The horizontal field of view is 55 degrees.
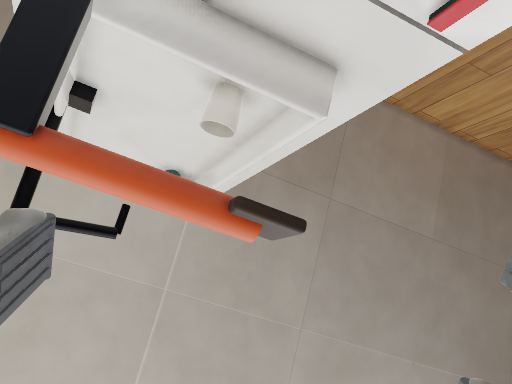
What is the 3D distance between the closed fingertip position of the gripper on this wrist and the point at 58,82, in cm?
26.3

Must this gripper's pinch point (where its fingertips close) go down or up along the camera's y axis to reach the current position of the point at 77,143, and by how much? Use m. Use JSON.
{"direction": "up", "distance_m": 0.061}

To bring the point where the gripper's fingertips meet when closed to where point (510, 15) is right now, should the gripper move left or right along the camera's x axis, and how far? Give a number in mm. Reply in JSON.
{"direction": "right", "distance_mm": 318}

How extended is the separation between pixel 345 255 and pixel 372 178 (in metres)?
0.41

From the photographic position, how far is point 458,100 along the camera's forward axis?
2.29 m

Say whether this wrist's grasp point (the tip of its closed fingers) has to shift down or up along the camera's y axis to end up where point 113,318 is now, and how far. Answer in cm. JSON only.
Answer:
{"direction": "down", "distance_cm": 43.5}

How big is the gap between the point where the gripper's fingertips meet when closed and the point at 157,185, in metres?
0.21

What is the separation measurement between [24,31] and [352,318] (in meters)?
2.04

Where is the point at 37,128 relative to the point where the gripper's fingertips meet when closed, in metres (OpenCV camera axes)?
(-0.149, -0.070, 0.178)

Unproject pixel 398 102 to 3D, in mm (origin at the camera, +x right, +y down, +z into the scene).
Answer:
(715, -449, 2442)

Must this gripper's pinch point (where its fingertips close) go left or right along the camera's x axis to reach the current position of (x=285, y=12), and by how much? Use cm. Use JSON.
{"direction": "right", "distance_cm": 4.0}

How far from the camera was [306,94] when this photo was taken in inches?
30.81

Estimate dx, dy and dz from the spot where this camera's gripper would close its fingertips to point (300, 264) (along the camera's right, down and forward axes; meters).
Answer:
(0.189, 0.286, 1.966)

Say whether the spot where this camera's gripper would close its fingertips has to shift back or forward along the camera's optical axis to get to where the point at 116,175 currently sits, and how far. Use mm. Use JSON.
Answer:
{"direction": "forward", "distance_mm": 189}

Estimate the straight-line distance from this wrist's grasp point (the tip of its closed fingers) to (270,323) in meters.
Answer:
1.94

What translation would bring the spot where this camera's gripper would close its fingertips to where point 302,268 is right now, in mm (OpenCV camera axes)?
(198, 303, 1966)

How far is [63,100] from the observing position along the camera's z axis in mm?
1030

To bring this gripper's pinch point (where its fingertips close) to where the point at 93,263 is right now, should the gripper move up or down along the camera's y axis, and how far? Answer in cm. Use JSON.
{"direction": "down", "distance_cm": 23.5}

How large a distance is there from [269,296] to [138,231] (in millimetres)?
603

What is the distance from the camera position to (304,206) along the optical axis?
217.1 cm
